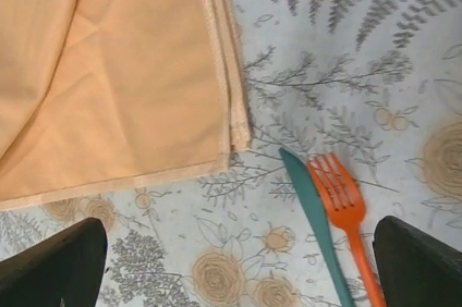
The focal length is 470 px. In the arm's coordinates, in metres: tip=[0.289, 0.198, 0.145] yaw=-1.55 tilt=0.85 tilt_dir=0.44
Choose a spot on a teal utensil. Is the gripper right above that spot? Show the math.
Teal utensil: pixel (306, 193)
Going straight down, the gripper lands at: (342, 174)
Error right in the image ≈ -0.021 m
Error up in the image ≈ -0.014 m
Image right, in the arm's axes = (cos(yaw), sin(yaw)) = (cos(-1.55), sin(-1.55)) = (0.021, -1.000)
Image up, in the arm's axes = (-sin(yaw), cos(yaw)) = (1.000, 0.021)
Move = error right × image right + error up × image up = -0.021 × (0.021, -1.000) + (-0.014) × (1.000, 0.021) = (-0.014, 0.021) m
Goal = tip + move = (0.289, 0.198) + (-0.014, 0.021) = (0.275, 0.219) m
Length of the move = √((-0.014)² + 0.021²) = 0.025 m
Lined up (within 0.02 m)? 0.025 ≥ 0.02, so no
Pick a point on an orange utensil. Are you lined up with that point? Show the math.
Orange utensil: pixel (338, 189)
Going straight down, the gripper lands at: (342, 174)
Error right in the image ≈ -0.002 m
Error up in the image ≈ -0.010 m
Image right, in the arm's axes = (cos(yaw), sin(yaw)) = (cos(-1.55), sin(-1.55)) = (0.021, -1.000)
Image up, in the arm's axes = (-sin(yaw), cos(yaw)) = (1.000, 0.021)
Move = error right × image right + error up × image up = -0.002 × (0.021, -1.000) + (-0.010) × (1.000, 0.021) = (-0.010, 0.002) m
Goal = tip + move = (0.289, 0.198) + (-0.010, 0.002) = (0.279, 0.200) m
Length of the move = √((-0.010)² + 0.002²) = 0.010 m
Lined up (within 0.02 m)? 0.010 < 0.02, so yes
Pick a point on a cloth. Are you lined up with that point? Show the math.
Cloth: pixel (94, 93)
Going straight down, the gripper lands at: (342, 174)
Error right in the image ≈ -0.182 m
Error up in the image ≈ 0.051 m
Image right, in the arm's axes = (cos(yaw), sin(yaw)) = (cos(-1.55), sin(-1.55)) = (0.021, -1.000)
Image up, in the arm's axes = (-sin(yaw), cos(yaw)) = (1.000, 0.021)
Move = error right × image right + error up × image up = -0.182 × (0.021, -1.000) + 0.051 × (1.000, 0.021) = (0.047, 0.183) m
Goal = tip + move = (0.289, 0.198) + (0.047, 0.183) = (0.336, 0.381) m
Length of the move = √(0.047² + 0.183²) = 0.189 m
Lined up (within 0.02 m)? 0.189 ≥ 0.02, so no
